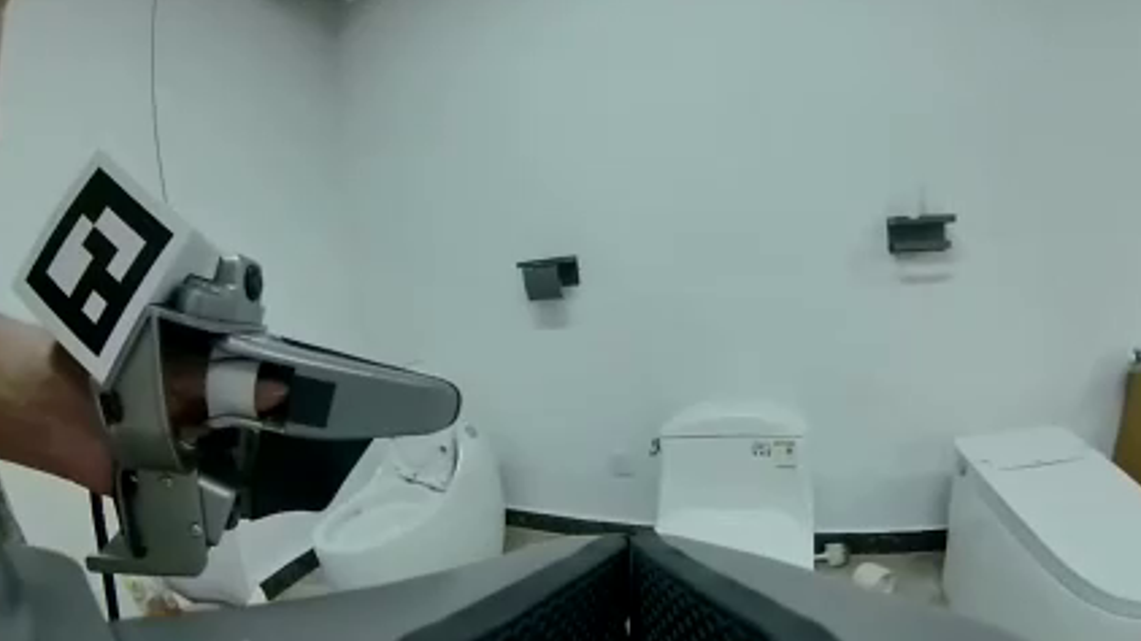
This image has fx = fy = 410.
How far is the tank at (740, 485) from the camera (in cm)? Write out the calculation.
True size ~ 36.9 cm
Opposite edges: (661, 485), (809, 485)
Apparent size = 809 - 661 = 148 px
Distance = focal length * true size / apparent size = 410 * 36.9 / 148 = 102.2 cm
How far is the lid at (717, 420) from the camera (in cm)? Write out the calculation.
True size ~ 32.9 cm
Opposite edges: (669, 420), (801, 420)
Apparent size = 801 - 669 = 132 px
Distance = focal length * true size / apparent size = 410 * 32.9 / 132 = 102.2 cm
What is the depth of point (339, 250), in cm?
160.2
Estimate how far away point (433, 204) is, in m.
1.462
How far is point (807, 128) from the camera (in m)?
1.041
